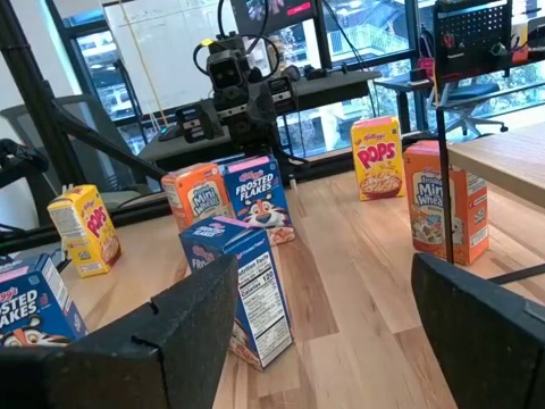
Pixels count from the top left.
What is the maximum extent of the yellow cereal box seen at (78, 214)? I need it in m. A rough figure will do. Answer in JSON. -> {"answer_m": 0.13}
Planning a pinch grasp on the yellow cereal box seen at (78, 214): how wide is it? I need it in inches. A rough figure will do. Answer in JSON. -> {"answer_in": 3}
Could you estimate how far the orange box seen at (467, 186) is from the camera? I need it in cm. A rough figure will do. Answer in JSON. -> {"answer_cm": 36}
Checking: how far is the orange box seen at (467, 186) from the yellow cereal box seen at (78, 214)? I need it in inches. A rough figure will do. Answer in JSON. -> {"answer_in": 20}
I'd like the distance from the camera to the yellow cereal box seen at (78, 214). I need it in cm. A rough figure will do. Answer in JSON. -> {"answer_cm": 53}
